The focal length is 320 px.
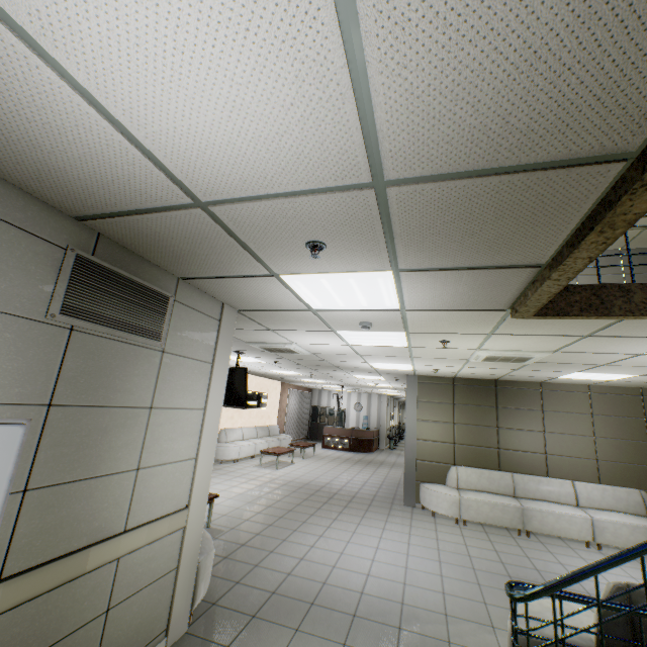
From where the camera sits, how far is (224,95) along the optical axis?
1154mm

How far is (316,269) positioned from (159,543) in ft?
9.12

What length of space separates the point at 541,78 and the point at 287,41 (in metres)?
0.79

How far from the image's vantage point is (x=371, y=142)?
4.31ft

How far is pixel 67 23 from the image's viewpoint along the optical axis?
969 millimetres

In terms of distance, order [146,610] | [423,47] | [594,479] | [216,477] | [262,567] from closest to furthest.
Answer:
[423,47]
[146,610]
[262,567]
[594,479]
[216,477]

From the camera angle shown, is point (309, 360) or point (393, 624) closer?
point (393, 624)

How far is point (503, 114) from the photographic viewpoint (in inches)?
44.6

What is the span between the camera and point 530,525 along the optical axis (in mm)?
6676

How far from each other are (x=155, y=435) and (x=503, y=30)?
129 inches

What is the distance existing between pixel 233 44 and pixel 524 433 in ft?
30.5

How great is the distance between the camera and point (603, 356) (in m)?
4.66

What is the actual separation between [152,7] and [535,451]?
9.60 meters

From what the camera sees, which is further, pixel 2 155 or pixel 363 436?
pixel 363 436

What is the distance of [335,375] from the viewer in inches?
438

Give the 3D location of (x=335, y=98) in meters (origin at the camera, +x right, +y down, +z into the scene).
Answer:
(0.04, -0.78, 1.13)

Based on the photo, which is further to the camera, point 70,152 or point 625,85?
point 70,152

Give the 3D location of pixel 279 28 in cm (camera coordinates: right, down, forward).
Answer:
(-13, -85, 93)

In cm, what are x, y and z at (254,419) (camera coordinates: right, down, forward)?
(-311, 430, 1455)

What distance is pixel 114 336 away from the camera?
2418 mm

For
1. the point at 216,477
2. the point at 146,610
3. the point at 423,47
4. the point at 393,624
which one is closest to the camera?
the point at 423,47

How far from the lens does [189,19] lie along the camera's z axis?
36.6 inches

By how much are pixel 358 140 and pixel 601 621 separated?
11.5ft
